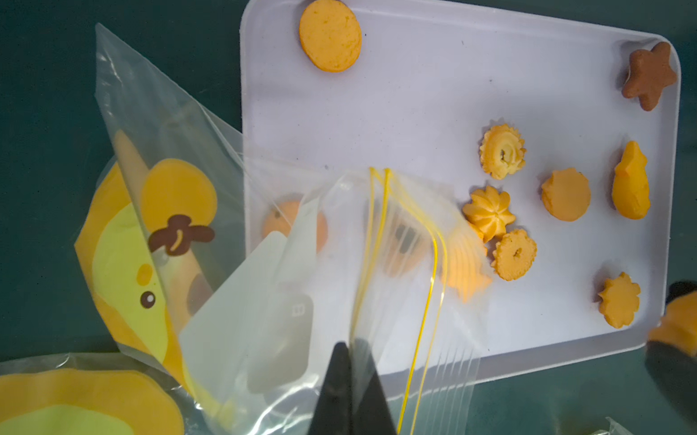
Question: Report the depth value at the surface at (174,37).
Answer: 17.1 cm.

Question: From the camera's point of view, is the surface at (612,292) or the surface at (335,393) farther away?
Answer: The surface at (612,292).

Question: How do the surface at (98,260) and the surface at (398,381) compare, which is closer to the camera?
Answer: The surface at (98,260).

Question: Ranking the surface at (463,404) and the surface at (185,62) by distance from the camera, which comes out farther?
Answer: The surface at (463,404).

Question: How distant is the surface at (463,404) from the surface at (398,381)?
Answer: 6.5 cm.

Question: What's the distance between the surface at (335,393) and the surface at (98,260)?
Answer: 16.7 cm.

